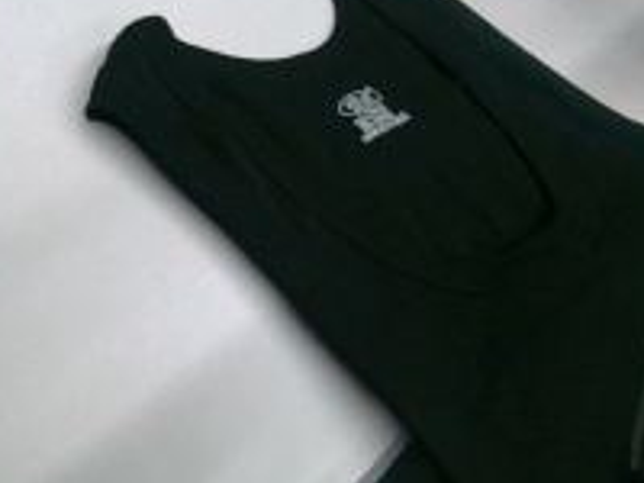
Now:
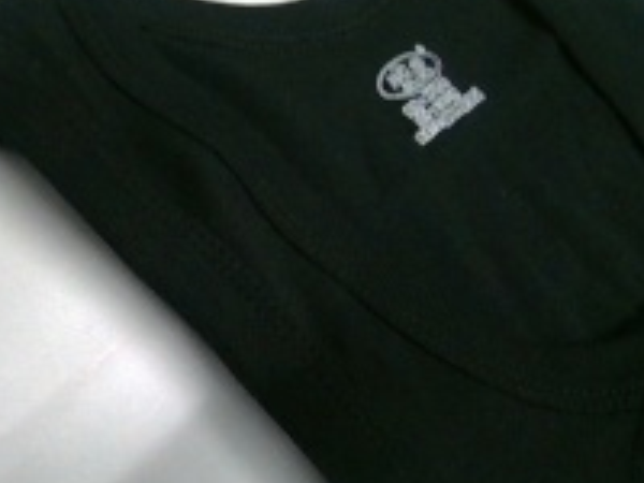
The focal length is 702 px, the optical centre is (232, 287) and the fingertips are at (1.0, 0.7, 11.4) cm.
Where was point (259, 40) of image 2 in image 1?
[264, 80]
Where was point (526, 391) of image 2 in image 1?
[427, 279]
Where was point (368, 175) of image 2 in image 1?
[330, 157]
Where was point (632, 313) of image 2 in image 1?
[503, 244]
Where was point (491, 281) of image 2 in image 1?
[409, 221]
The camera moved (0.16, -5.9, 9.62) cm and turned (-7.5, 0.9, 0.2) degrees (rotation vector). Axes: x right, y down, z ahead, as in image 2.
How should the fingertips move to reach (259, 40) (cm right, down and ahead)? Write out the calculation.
Same point in image 1: (264, 80)
Lens distortion: small
With the camera's turn undone = (264, 80) rotated by (7.5, -0.9, -0.2) degrees = (253, -24)
Parallax in y = -24 - 40 = -64 px
Pixels from centre = -24 - 287 = -311 px
Depth = (focal length * move down - pixels from centre * move ahead) / parallax = (702 * (-5.9) - (-311) * 9.62) / (-64) = (-4141.8 - (-2991.82)) / (-64) = -1149.98 / (-64) = 18.0 cm
Right of the camera = (x - centre x) * depth / focal length = (259 - 232) * 18.0 / 702 = 0.7 cm
Down from the camera = (y - centre y) * depth / focal length = (40 - 287) * 18.0 / 702 = -6.3 cm
Offset = (right, down, depth) - fingertips = (0.7, -6.3, 18.0) - (1.0, 0.7, 11.4) = (-0.3, -7.0, 6.6) cm
If I closed now, would that point be between the fingertips? no
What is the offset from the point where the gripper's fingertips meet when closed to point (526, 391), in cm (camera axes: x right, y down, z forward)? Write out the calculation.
Same point in image 1: (427, 279)
Lens distortion: small
With the camera's turn undone = (427, 279) rotated by (7.5, -0.9, -0.2) degrees = (417, 186)
Parallax in y = 186 - 391 = -205 px
Pixels from centre = 186 - 287 = -101 px
Depth = (focal length * move down - pixels from centre * move ahead) / parallax = (702 * (-5.9) - (-101) * 9.62) / (-205) = (-4141.8 - (-971.62)) / (-205) = -3170.18 / (-205) = 15.5 cm
Right of the camera = (x - centre x) * depth / focal length = (526 - 232) * 15.5 / 702 = 6.5 cm
Down from the camera = (y - centre y) * depth / focal length = (391 - 287) * 15.5 / 702 = 2.3 cm
Offset = (right, down, depth) - fingertips = (6.5, 2.3, 15.5) - (1.0, 0.7, 11.4) = (5.5, 1.6, 4.1) cm
If I closed now, would that point be between the fingertips? no
